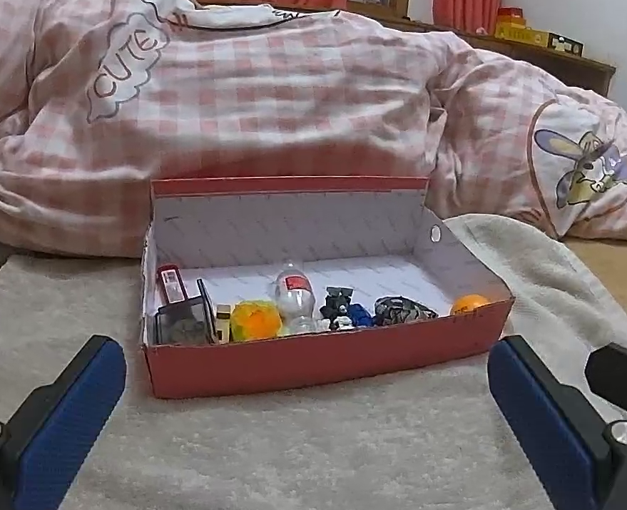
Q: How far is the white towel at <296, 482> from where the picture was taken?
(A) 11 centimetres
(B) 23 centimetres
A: B
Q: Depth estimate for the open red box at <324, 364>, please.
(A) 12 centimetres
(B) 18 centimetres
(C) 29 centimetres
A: C
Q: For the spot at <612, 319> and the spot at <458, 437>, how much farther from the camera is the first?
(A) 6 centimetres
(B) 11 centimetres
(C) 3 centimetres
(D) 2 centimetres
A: B
